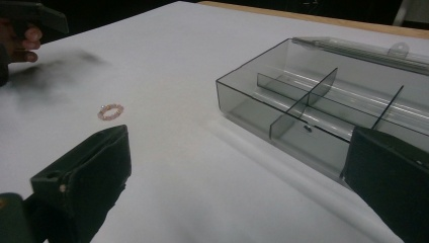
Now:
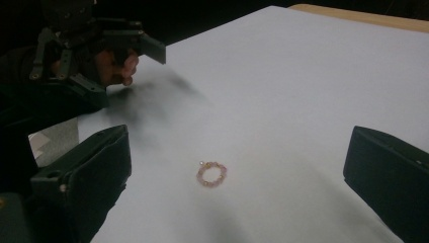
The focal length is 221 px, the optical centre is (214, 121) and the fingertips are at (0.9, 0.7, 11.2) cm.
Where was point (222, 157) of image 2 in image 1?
[122, 101]
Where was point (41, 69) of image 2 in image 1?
out of view
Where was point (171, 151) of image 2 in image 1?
[77, 102]
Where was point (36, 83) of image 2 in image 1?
out of view
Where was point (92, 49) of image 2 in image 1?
out of view
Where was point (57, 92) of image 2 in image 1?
out of view
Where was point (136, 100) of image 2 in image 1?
[44, 74]
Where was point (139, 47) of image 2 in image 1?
[38, 18]
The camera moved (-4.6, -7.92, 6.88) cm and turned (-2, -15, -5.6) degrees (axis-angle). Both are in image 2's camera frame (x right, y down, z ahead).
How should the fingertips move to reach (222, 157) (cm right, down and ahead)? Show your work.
Same point in image 1: (122, 101)
Lens distortion: small
Corrected for the turn = (122, 101) rotated by (2, 15, 5.6) degrees = (187, 89)
Parallax in y = 89 − 157 = -68 px
Pixels from centre = 89 − 121 = -32 px
Depth = (focal length × move down − pixels from centre × move ahead) / parallax = (221 × (-7.92) − (-32) × 6.88) / (-68) = (-1750.32 − (-220.16)) / (-68) = -1530.16 / (-68) = 22.5 cm
Right of the camera = (x − centre x) × depth / focal length = (222 − 214) × 22.5 / 221 = 0.8 cm
Down from the camera = (y − centre y) × depth / focal length = (157 − 121) × 22.5 / 221 = 3.7 cm
From the fingertips = (right, down, depth) − fingertips = (0.8, 3.7, 22.5) − (0.9, 0.7, 11.2) = (-0.1, 3.0, 11.3) cm
Between the fingers? no
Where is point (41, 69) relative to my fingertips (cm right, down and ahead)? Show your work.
Same point in image 1: out of view, so can't triangulate
Depth by eye ≈ 21.2 cm
Right of the camera = (x − centre x) × depth / focal length = (41 − 214) × 21.2 / 221 = -16.6 cm
Down from the camera = (y − centre y) × depth / focal length = (69 − 121) × 21.2 / 221 = -5.0 cm
From the fingertips = (right, down, depth) − fingertips = (-16.6, -5.0, 21.2) − (0.9, 0.7, 11.2) = (-17.5, -5.7, 10.0) cm
Between the fingers? no
